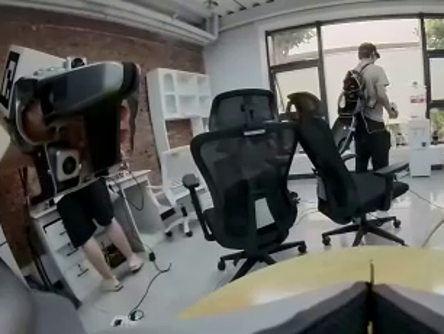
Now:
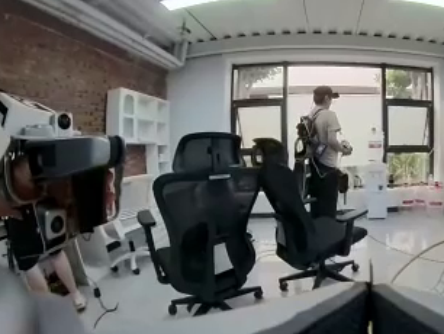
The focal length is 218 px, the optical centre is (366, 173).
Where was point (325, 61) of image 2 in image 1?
[360, 16]
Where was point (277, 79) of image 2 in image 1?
[313, 41]
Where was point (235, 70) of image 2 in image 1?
[269, 37]
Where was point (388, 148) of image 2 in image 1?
[431, 103]
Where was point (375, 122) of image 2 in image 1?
[416, 76]
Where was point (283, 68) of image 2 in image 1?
[317, 29]
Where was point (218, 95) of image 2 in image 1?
[254, 63]
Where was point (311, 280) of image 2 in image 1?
[352, 235]
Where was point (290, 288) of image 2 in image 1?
[333, 242]
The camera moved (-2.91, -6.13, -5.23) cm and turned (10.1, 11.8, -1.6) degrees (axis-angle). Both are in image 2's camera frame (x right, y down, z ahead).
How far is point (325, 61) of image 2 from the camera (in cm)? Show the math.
Match in image 1: (360, 16)
Lens distortion: too large to triangulate
Depth ~ 371.1 cm
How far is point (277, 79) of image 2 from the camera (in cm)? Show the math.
Match in image 1: (313, 41)
Lens distortion: too large to triangulate
Depth ~ 363.1 cm
